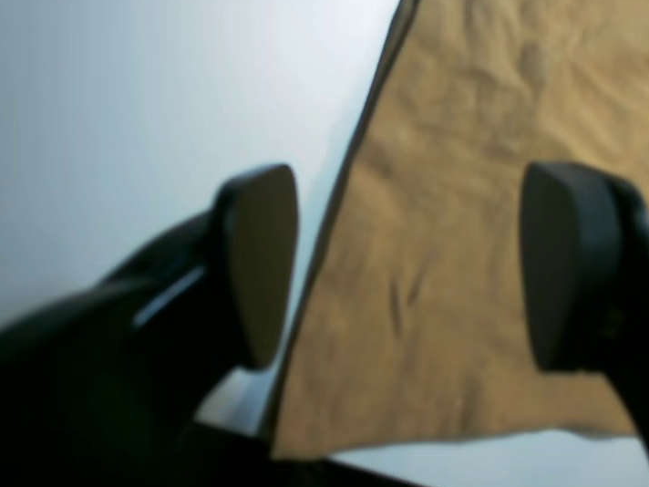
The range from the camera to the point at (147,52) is 18.5 centimetres.
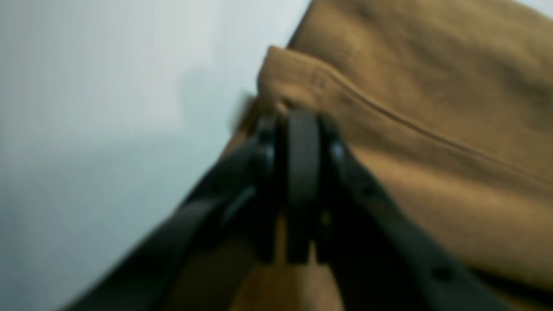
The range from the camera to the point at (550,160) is 14.2 centimetres.
